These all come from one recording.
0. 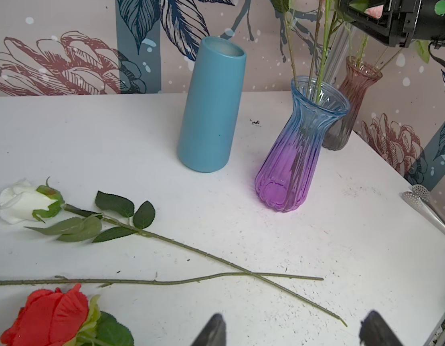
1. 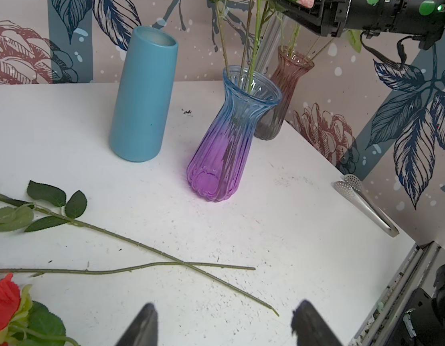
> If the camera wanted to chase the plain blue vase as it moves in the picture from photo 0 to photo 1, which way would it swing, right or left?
Left.
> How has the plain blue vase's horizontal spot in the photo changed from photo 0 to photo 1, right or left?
Left.
